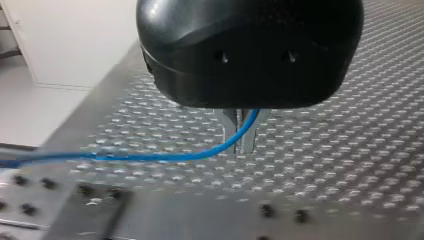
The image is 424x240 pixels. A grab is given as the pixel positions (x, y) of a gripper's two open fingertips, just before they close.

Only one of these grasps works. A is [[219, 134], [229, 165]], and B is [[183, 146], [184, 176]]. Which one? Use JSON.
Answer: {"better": "B", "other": "misses"}

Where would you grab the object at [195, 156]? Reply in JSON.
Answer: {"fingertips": [[170, 171], [173, 151]]}

